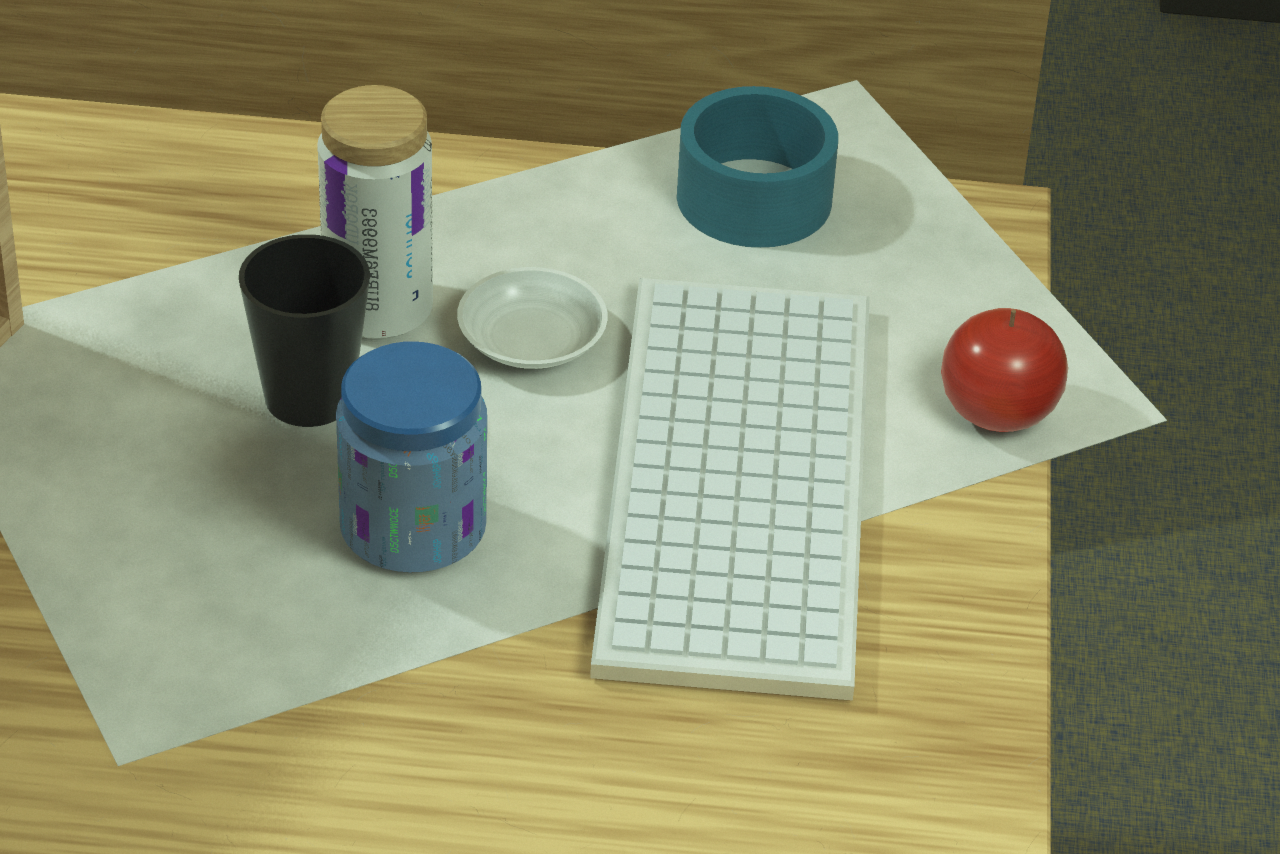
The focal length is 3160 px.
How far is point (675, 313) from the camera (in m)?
1.748
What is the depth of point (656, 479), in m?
1.648
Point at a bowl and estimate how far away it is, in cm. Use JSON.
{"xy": [532, 317], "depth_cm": 176.1}
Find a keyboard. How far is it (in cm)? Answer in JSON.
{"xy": [737, 492], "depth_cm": 164.7}
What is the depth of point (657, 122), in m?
2.259
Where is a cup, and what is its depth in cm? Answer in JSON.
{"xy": [304, 322], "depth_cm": 163.0}
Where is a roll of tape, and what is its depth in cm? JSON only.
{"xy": [751, 195], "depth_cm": 179.6}
